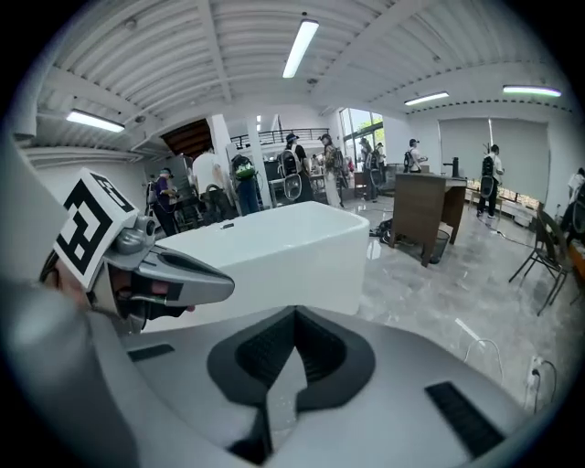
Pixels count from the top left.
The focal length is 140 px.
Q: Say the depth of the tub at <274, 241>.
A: 1.05 metres
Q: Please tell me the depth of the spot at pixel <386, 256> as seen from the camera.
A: 1.21 metres
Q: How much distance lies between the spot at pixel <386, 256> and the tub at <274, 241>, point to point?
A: 1.07 metres
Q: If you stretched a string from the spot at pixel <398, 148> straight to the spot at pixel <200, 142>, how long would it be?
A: 5.62 metres
